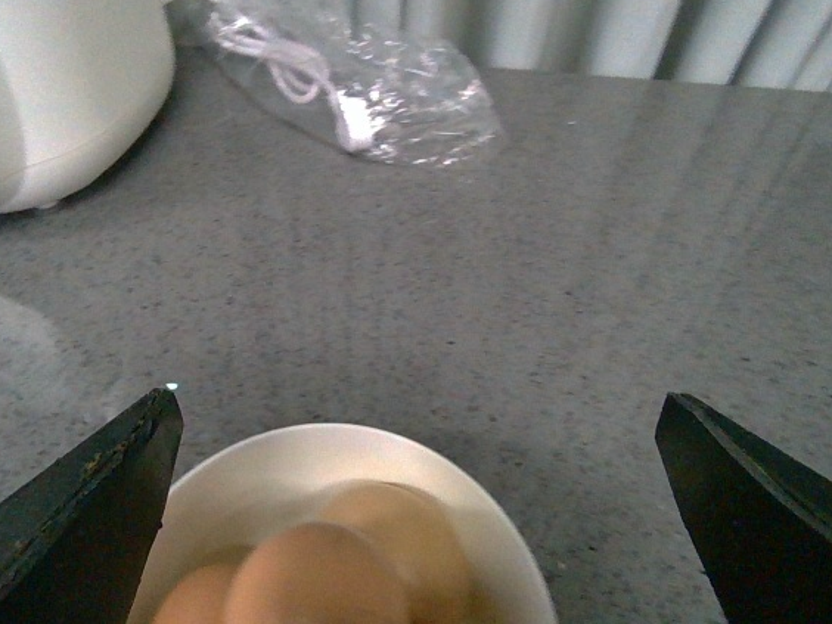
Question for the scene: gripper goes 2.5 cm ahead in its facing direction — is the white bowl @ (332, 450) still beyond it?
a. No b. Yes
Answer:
b
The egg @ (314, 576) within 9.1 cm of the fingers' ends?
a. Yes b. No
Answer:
a
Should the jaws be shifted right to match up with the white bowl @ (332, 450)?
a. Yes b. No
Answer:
b
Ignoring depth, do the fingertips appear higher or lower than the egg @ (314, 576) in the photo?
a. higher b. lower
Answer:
a
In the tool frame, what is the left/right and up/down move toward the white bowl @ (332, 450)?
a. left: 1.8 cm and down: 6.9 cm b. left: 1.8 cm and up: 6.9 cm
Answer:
a
